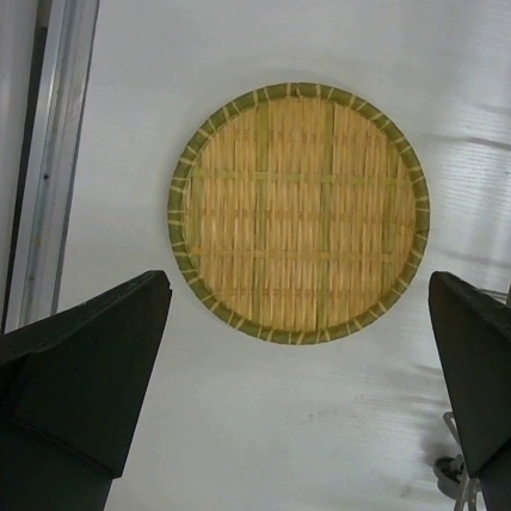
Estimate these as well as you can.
- Which half of the photo would you search to find the wheel, right or left?
- right
- Compared with panning right, does panning the camera left carry more or less chance of the wheel blocking the middle of the view?
- less
